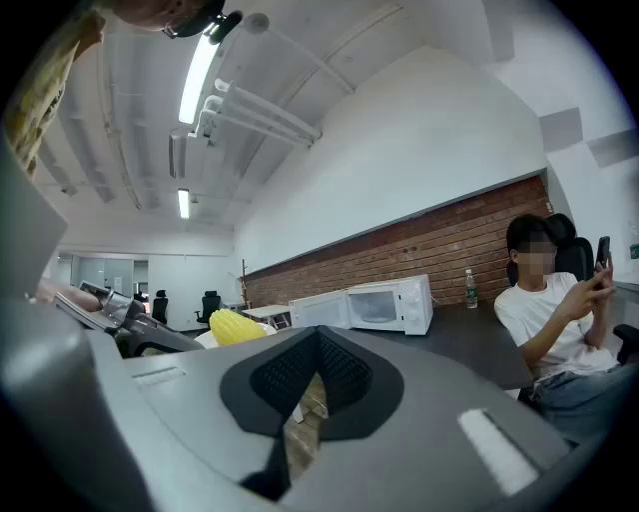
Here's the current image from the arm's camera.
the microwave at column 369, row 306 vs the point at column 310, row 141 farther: The point at column 310, row 141.
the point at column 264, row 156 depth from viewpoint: 2.15 m.
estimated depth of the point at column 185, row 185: 2.31 m.
